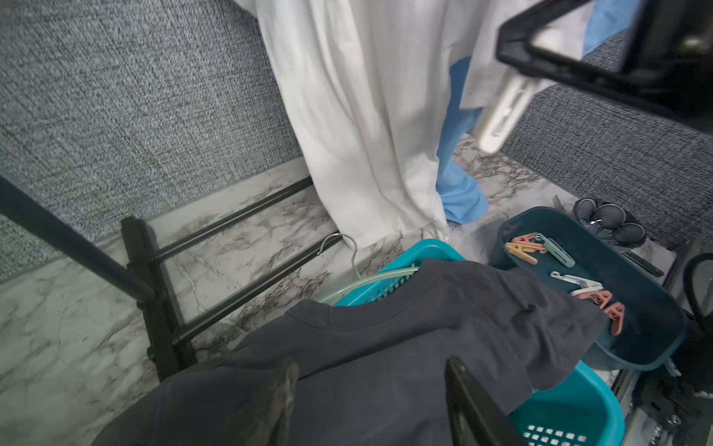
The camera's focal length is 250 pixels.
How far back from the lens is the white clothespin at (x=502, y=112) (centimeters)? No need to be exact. 14
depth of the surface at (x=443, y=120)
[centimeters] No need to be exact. 32
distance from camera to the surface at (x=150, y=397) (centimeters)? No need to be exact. 20
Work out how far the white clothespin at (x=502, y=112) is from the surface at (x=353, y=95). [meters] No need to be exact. 0.26
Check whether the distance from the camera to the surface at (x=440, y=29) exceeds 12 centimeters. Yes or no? Yes
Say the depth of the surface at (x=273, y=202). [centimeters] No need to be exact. 52
